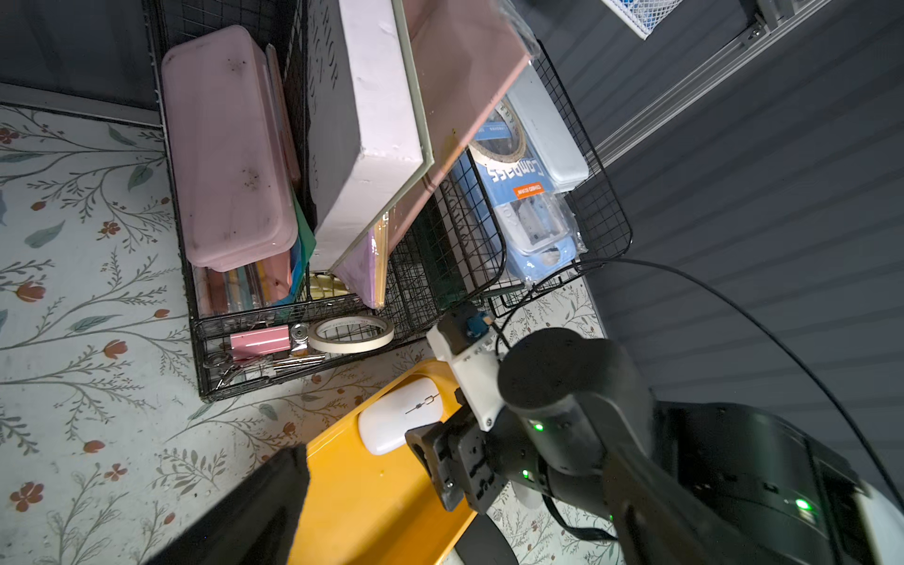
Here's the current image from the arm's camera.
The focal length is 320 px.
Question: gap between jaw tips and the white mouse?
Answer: 12in

